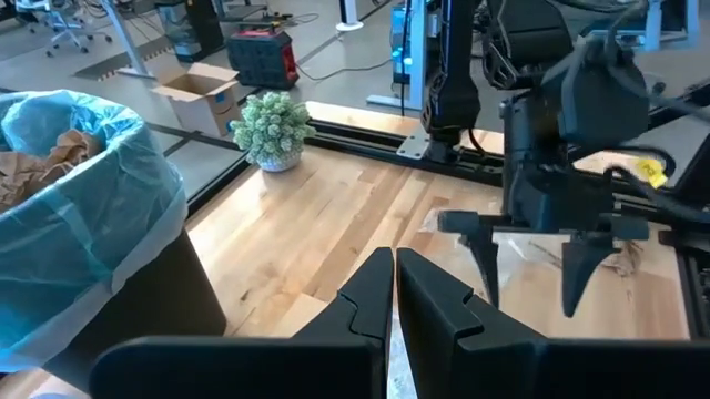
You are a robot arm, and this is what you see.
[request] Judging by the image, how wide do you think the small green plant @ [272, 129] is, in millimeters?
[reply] 133
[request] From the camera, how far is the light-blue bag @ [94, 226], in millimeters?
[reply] 247
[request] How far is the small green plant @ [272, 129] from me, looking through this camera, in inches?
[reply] 24.6
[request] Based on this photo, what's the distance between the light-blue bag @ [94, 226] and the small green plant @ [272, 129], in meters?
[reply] 0.406
